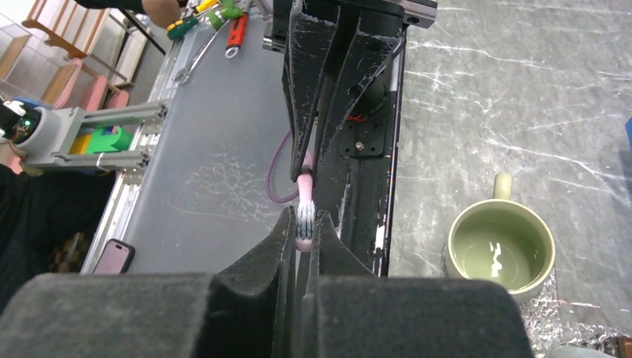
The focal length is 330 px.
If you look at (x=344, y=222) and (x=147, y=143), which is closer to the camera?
(x=344, y=222)

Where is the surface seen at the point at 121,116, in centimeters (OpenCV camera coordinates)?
(-45.2, -14.6, 77.5)

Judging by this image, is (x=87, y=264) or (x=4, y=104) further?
(x=4, y=104)

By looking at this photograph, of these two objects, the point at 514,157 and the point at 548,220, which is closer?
the point at 548,220

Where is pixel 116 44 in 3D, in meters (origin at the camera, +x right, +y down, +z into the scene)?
(-1.519, -1.025, 2.523)

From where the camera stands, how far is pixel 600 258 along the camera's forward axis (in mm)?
348

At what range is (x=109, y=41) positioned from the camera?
2470mm

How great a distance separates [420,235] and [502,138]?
0.169 meters

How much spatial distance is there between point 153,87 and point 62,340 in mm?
883

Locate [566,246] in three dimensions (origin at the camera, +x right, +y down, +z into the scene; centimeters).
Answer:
(27.8, 7.5, 36.3)

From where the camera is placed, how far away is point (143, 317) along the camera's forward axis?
3.1 cm

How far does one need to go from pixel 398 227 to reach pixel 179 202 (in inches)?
15.84

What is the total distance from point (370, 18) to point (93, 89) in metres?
2.677

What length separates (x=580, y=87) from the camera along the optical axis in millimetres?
421

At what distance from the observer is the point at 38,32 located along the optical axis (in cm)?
204.4

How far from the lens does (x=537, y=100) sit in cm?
43.6

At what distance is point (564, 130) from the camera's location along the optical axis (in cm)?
40.9

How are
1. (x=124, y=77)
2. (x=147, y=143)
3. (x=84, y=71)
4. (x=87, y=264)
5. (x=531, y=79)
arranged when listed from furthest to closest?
(x=124, y=77), (x=84, y=71), (x=147, y=143), (x=87, y=264), (x=531, y=79)

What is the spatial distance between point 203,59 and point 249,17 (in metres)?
0.143

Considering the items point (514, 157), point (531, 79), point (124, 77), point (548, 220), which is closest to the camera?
point (548, 220)

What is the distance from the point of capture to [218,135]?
64.4 centimetres

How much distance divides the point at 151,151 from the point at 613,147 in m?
0.771

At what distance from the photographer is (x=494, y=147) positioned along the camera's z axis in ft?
1.426
